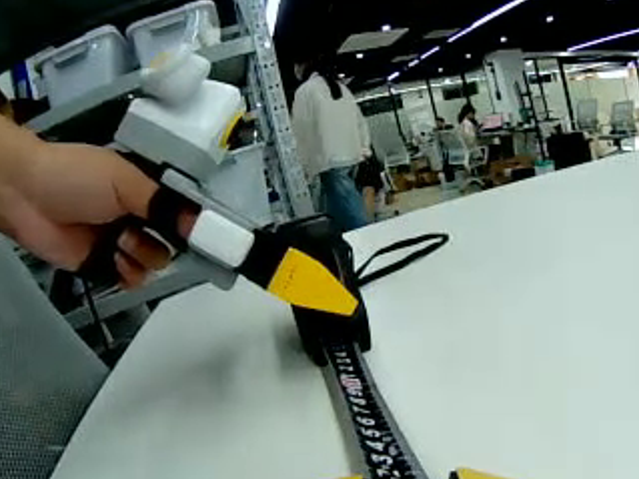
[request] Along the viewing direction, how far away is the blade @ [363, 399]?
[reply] 17.6 centimetres
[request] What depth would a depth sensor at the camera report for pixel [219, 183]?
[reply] 126.0 centimetres
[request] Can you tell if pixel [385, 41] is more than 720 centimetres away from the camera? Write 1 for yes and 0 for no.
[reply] 0
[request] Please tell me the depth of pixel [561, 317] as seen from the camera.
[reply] 20.9 centimetres
